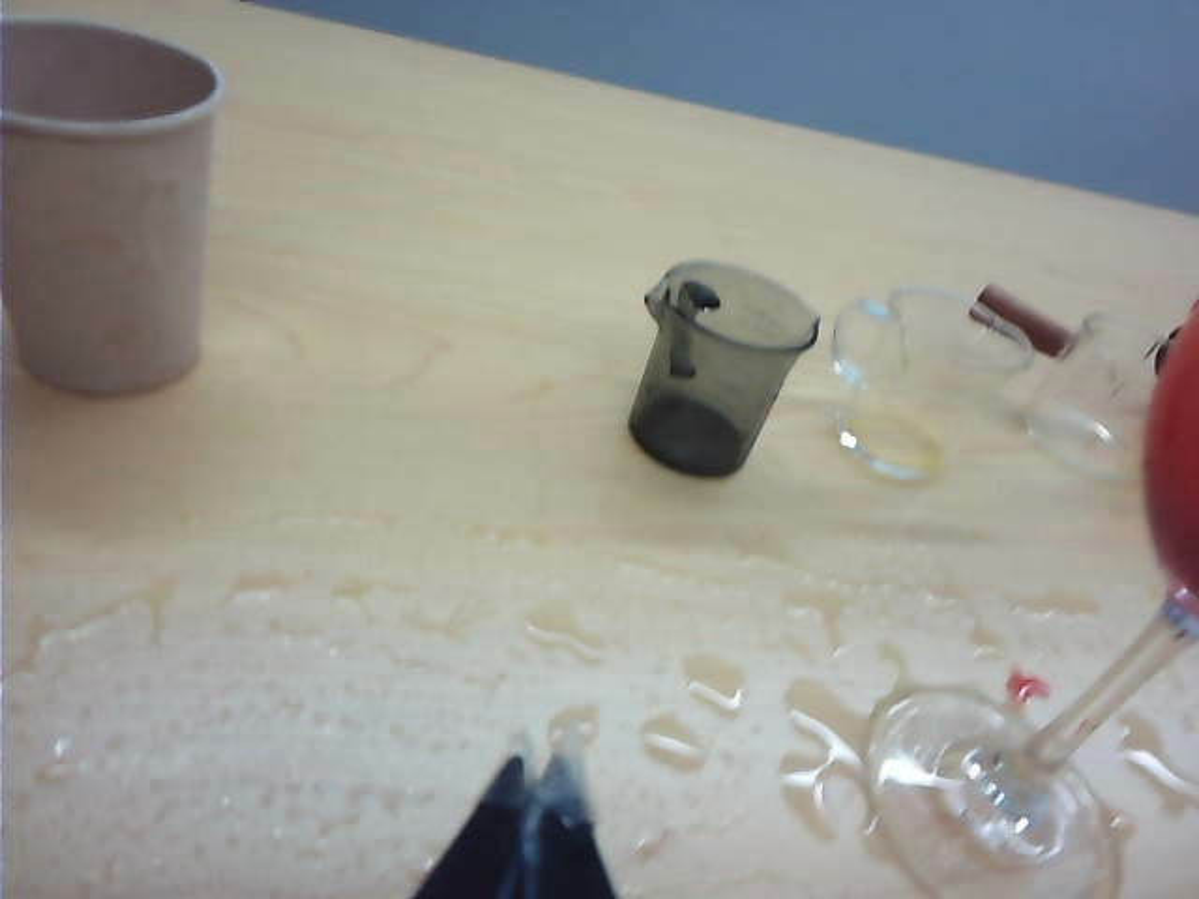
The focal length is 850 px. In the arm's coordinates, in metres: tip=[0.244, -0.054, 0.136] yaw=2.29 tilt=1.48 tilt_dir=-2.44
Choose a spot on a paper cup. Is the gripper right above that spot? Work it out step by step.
Paper cup: pixel (100, 205)
Going straight down, the gripper lands: below the picture
Offset right in the picture ≈ -0.129 m
Offset up in the picture ≈ 0.166 m
Picture right, in the arm's axes = (cos(yaw), sin(yaw)) = (cos(2.29), sin(2.29)) = (-0.659, 0.752)
Picture up, in the arm's axes = (-sin(yaw), cos(yaw)) = (-0.752, -0.659)
Move = offset right × picture right + offset up × picture up = -0.129 × (-0.659, 0.752) + 0.166 × (-0.752, -0.659) = (-0.040, -0.206) m
Goal = tip + move = (0.244, -0.054) + (-0.040, -0.206) = (0.204, -0.260) m
Distance to move = √((-0.040)² + (-0.206)²) = 0.210 m
Lined up (within 0.02 m)? 0.210 ≥ 0.02, so no
